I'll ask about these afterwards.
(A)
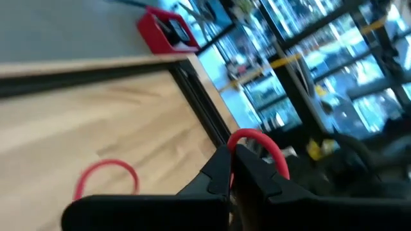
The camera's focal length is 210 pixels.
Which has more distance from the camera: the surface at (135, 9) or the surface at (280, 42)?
The surface at (135, 9) is the farther one.

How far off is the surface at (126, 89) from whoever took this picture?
About 37.1 centimeters from the camera.

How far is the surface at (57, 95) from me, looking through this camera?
About 27.3 centimeters from the camera.

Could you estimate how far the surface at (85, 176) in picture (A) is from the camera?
Somewhere near 25.6 centimeters.

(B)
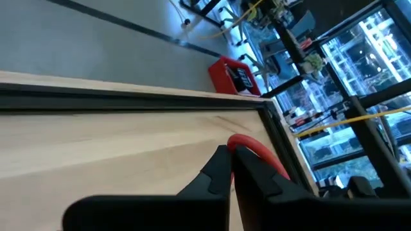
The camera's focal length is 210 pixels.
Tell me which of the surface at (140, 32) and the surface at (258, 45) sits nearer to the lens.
The surface at (140, 32) is the nearer one.

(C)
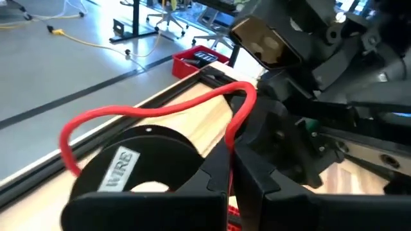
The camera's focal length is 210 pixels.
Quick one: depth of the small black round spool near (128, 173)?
About 9.1 centimeters from the camera.

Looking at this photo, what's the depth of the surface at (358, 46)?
The surface at (358, 46) sits about 12.5 centimeters away.

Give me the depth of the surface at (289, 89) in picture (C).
It's about 13.0 centimeters away.

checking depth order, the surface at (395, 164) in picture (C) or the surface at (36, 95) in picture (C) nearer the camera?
That's the surface at (395, 164) in picture (C).

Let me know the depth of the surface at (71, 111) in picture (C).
146.9 centimeters, roughly.

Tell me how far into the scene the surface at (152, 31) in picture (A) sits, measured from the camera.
I'd estimate 179.5 centimeters.

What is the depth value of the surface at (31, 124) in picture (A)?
About 23.6 centimeters from the camera.

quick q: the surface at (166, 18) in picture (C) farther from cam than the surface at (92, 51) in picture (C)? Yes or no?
yes

